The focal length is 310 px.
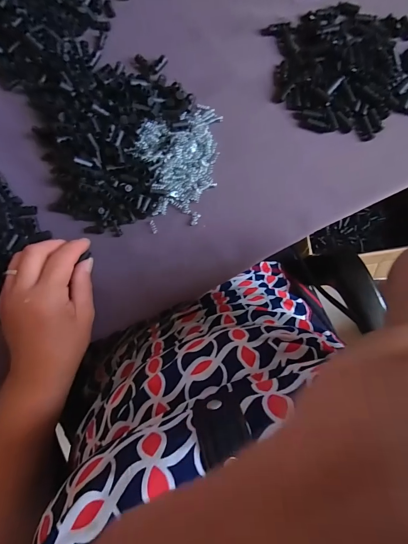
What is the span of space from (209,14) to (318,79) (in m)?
0.14

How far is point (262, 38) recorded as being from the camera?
1.099 ft

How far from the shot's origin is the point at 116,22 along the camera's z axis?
0.34 metres

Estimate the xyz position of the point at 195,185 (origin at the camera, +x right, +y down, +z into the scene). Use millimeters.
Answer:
(-9, -89, 317)

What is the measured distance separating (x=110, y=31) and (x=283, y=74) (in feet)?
0.64

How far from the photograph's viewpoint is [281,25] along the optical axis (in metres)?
0.33

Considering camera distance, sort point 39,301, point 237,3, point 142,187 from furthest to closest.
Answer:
point 237,3, point 142,187, point 39,301

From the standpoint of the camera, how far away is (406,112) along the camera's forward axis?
32.4cm

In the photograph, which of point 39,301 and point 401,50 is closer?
point 39,301

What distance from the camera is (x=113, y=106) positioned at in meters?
0.31

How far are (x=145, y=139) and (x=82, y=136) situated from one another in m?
0.06

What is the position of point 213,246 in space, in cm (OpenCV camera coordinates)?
(1.0, -2.6, 31.4)

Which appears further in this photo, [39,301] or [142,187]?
[142,187]

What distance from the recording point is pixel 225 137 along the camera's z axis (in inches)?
12.75

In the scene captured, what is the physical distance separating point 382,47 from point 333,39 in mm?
55

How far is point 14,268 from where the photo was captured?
0.26m

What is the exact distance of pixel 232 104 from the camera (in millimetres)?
329

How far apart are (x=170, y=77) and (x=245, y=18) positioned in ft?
0.36

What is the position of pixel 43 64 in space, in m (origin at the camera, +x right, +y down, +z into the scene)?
(-0.168, -0.217, 0.321)

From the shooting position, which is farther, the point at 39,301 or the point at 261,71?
the point at 261,71

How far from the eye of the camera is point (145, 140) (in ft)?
1.04

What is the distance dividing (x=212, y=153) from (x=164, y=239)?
104 mm

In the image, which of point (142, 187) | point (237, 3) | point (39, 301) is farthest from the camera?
point (237, 3)
